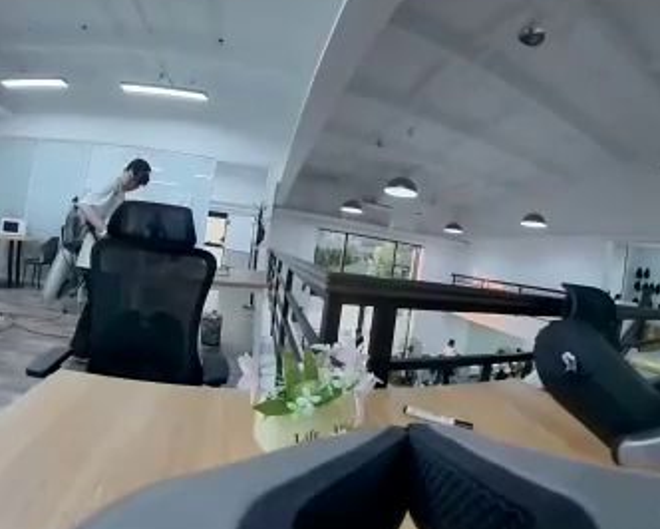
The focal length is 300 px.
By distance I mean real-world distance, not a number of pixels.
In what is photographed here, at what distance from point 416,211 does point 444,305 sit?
601.6cm

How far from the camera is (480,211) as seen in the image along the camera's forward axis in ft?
20.036

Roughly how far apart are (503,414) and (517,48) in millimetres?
3565

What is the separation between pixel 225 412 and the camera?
521 millimetres

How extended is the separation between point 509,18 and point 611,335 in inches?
117.31

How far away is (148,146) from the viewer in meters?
4.415

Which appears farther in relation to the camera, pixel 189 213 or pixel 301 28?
pixel 301 28

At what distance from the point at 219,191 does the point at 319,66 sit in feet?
12.274

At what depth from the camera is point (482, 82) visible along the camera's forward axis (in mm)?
3088

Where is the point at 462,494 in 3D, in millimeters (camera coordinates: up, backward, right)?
(-62, -62, 32)

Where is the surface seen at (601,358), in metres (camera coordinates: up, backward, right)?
(-0.060, -0.134, 0.168)

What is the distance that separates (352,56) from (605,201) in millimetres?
5729

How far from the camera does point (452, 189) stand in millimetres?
6116

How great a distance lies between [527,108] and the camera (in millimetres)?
3249

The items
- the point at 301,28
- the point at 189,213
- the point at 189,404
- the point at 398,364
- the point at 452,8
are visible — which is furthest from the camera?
the point at 301,28

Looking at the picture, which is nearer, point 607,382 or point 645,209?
point 607,382

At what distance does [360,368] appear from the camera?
0.419 meters

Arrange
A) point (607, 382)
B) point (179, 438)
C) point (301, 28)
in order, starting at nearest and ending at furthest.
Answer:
point (607, 382), point (179, 438), point (301, 28)

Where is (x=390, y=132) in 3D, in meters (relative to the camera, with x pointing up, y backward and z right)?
(2.238, -4.762, 0.940)

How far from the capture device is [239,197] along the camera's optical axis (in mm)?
5061

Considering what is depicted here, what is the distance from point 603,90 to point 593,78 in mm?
285

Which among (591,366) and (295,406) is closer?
(591,366)

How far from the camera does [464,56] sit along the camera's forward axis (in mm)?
2785
